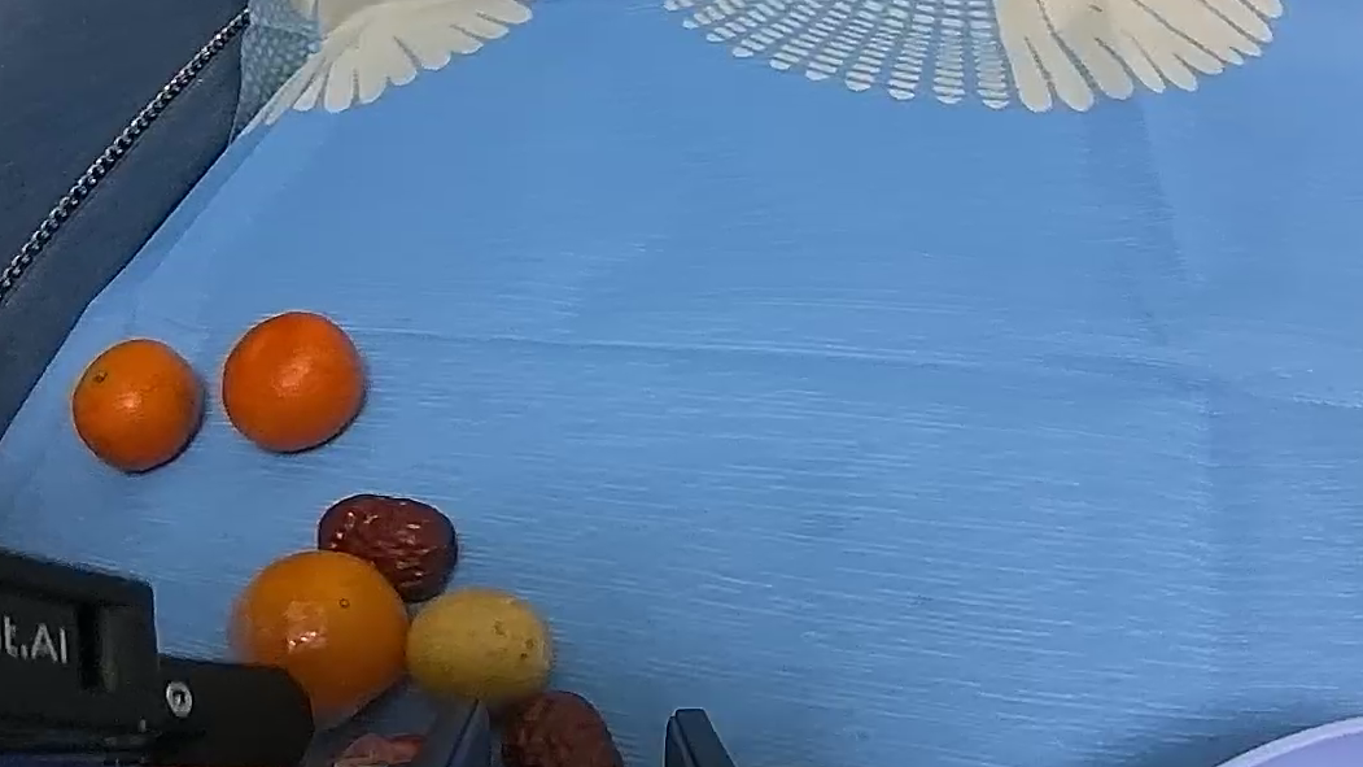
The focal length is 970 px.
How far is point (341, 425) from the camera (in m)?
0.251
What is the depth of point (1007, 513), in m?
0.196
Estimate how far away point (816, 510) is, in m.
0.208
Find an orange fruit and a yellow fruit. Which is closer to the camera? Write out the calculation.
Orange fruit: pixel (295, 373), depth ≈ 24.0 cm
Yellow fruit: pixel (474, 641), depth ≈ 18.7 cm
Comparison: 18.7 < 24.0
Answer: yellow fruit
